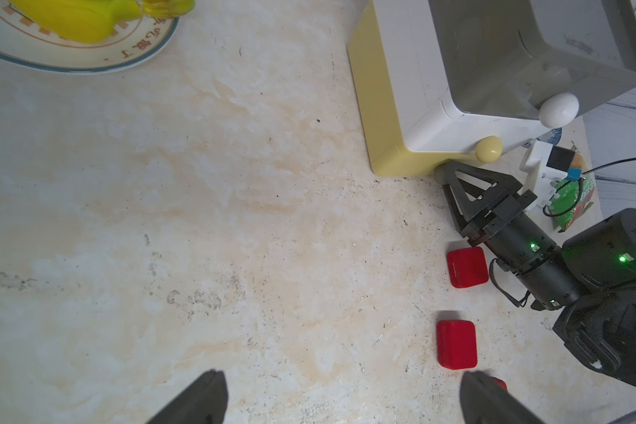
Q1. Distance, please: fingertips to the red box near column 454, row 331.
[A] 32 cm
[B] 63 cm
A1. A

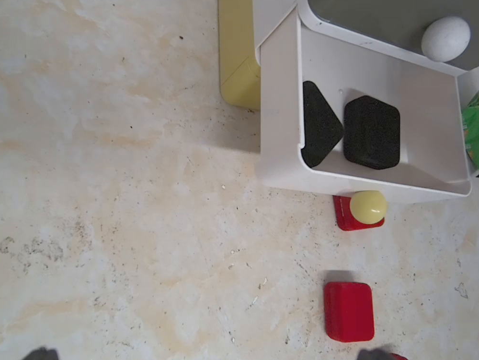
Q2. Distance, please: fingertips to the pale-yellow knob near column 367, row 203.
[A] 23 cm
[B] 5 cm
[C] 8 cm
[D] 14 cm
A2. A

